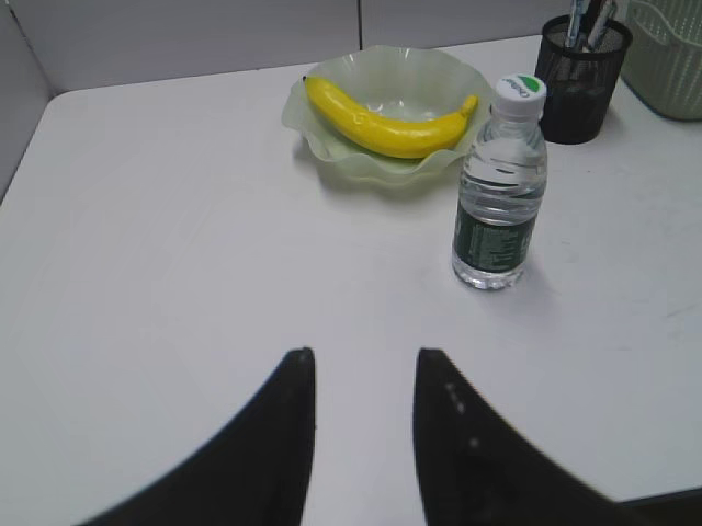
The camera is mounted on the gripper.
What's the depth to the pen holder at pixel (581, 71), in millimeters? Roughly 509 millimeters.
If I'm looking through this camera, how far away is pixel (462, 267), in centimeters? That's 43.5 centimeters.
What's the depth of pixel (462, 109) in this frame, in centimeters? 55.2 centimeters, roughly.
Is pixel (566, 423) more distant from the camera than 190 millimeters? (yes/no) yes
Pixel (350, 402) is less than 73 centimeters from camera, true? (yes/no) yes
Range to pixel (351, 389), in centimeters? Roughly 38.5 centimeters.
